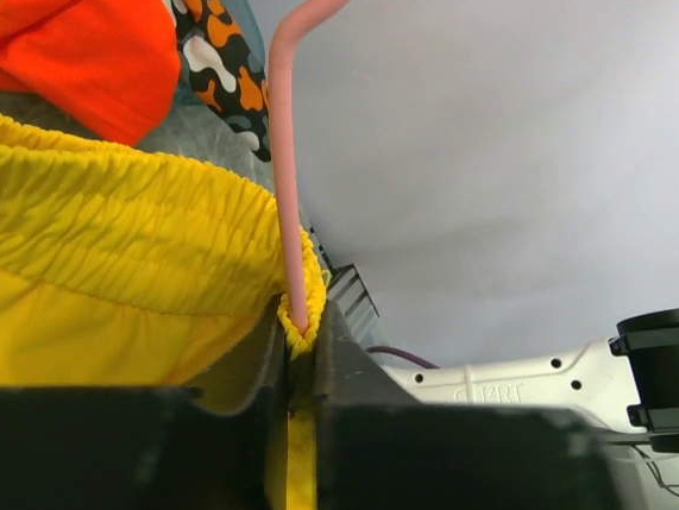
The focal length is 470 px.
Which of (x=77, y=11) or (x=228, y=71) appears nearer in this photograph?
(x=77, y=11)

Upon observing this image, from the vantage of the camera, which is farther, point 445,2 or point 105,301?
point 445,2

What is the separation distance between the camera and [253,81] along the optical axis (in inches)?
17.18

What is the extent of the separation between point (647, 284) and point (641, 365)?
310 millimetres

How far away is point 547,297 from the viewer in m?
0.630

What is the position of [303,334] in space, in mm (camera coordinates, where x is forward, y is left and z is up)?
(111, 9, -19)

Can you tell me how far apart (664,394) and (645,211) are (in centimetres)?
30.5

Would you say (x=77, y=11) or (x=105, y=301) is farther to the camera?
(x=77, y=11)

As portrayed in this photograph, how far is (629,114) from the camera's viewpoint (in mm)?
504

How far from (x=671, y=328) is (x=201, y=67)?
41.6 cm

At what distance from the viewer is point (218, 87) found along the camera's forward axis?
415mm

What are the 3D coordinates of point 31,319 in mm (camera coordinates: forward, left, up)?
(155, 105, -22)

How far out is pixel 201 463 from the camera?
0.043 m

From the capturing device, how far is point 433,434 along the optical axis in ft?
0.106

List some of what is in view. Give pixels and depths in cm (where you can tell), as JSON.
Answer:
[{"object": "shorts", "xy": [94, 221], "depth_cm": 15.1}, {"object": "hanger wire", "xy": [283, 144]}]

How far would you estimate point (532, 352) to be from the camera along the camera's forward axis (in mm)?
675

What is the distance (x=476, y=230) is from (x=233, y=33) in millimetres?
383

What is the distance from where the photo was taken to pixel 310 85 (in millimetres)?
619
